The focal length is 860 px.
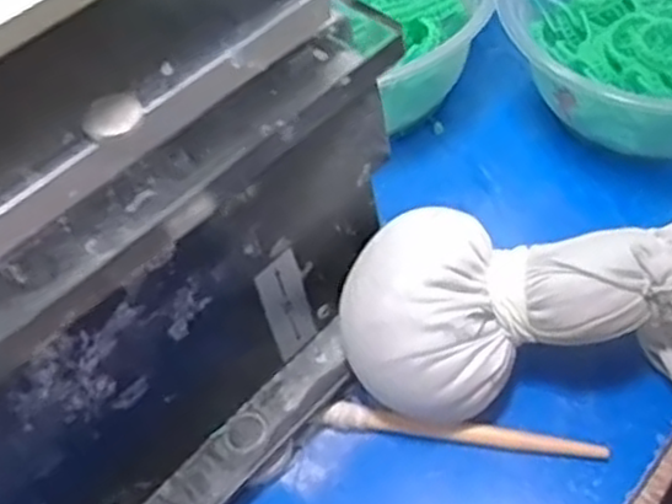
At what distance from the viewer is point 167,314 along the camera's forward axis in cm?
23.5

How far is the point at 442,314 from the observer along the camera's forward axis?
0.268 meters

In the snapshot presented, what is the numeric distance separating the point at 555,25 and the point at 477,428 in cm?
17.3

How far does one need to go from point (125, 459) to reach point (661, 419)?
0.546 ft

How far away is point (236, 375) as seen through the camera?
0.284 meters

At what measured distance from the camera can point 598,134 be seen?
33.0 centimetres

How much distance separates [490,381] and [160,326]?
0.344ft

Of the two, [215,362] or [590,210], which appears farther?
[590,210]

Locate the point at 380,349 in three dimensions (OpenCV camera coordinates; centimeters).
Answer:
(1.4, 2.9, 27.0)

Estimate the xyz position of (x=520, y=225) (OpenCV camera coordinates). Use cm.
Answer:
(7.3, -1.0, 33.7)

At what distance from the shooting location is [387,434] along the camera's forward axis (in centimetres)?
29.6

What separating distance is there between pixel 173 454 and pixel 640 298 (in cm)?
15.0

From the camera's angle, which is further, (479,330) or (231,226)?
(479,330)

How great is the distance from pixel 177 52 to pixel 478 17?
0.554 ft

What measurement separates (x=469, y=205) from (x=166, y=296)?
0.151 meters

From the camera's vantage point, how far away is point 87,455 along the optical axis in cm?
25.3

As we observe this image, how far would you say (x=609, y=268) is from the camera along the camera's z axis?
26.0 cm

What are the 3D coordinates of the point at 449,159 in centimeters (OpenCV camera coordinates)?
(4.8, -3.9, 36.0)

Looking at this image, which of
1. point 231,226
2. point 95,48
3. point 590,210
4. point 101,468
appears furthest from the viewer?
point 590,210

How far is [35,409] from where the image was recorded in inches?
8.62

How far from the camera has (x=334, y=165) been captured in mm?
251

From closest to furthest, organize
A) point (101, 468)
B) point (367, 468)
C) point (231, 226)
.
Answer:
1. point (231, 226)
2. point (101, 468)
3. point (367, 468)

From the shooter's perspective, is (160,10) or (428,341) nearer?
(160,10)
